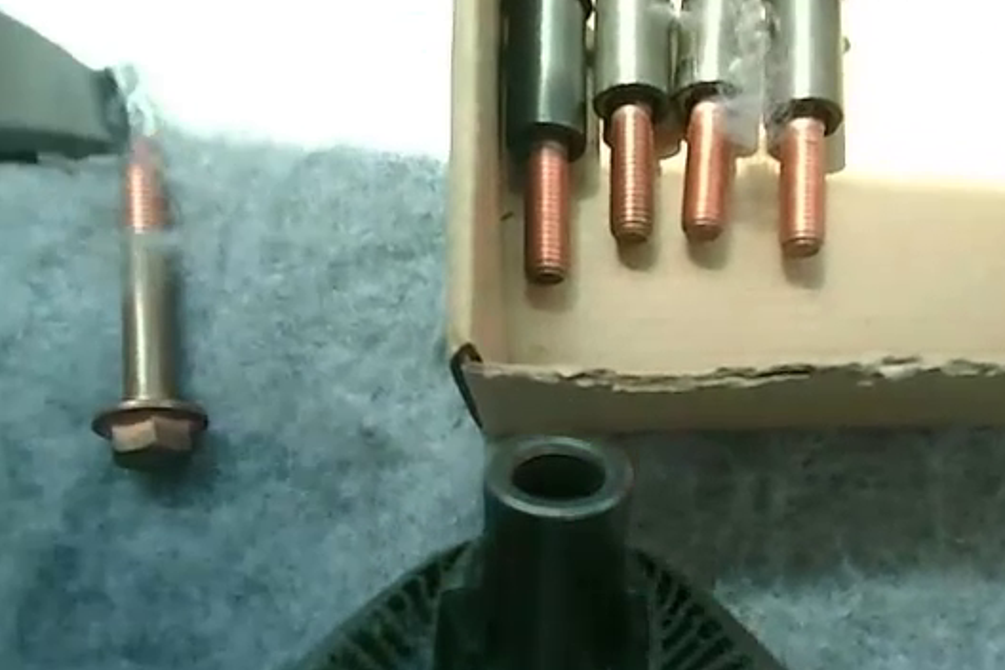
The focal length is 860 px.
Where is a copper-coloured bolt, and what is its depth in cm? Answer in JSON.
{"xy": [800, 145], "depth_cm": 18.8}
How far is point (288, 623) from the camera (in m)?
0.17
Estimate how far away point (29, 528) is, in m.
0.17
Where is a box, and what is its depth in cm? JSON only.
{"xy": [996, 282], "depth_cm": 19.4}
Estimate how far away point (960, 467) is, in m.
0.18
